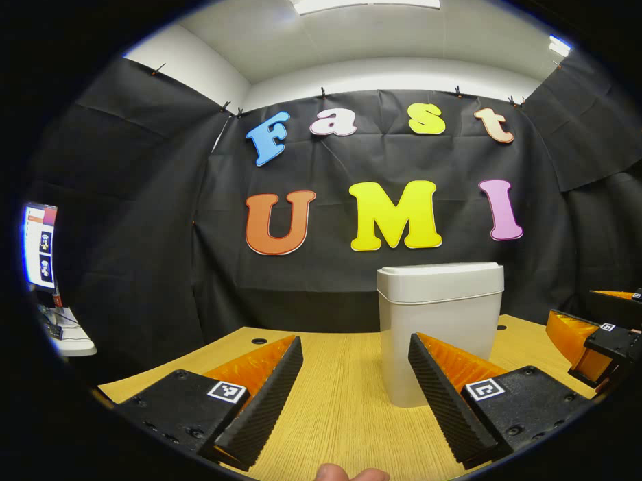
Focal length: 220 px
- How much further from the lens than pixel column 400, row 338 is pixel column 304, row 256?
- Around 54.5 centimeters
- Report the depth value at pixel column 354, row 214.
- Around 78.1 centimeters
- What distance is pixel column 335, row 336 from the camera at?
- Around 65.6 centimeters
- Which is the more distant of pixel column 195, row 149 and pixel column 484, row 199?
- Pixel column 195, row 149
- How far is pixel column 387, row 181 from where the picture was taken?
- Around 77.6 centimeters
